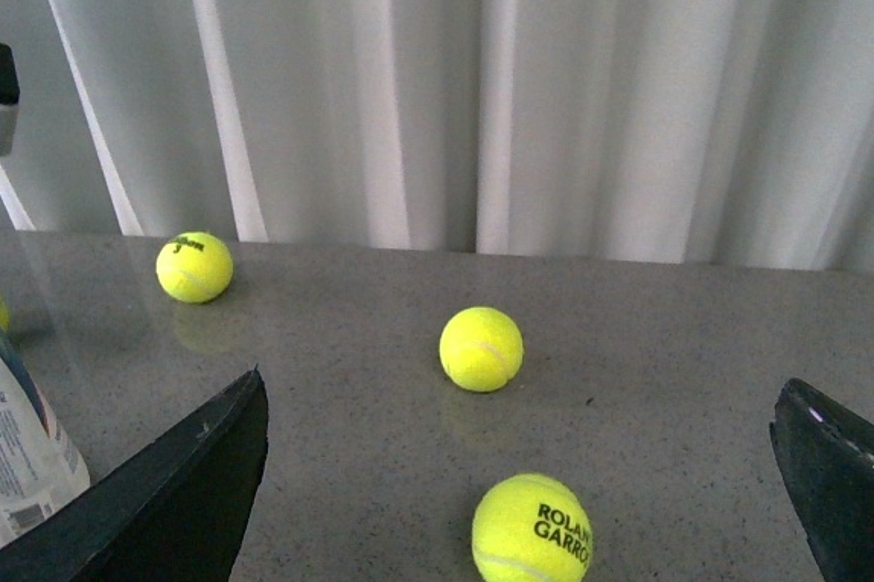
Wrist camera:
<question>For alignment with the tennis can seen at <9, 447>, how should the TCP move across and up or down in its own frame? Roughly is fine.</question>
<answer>23 cm left; 16 cm down</answer>
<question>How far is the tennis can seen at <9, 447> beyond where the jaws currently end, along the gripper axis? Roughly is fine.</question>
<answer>around 13 cm</answer>
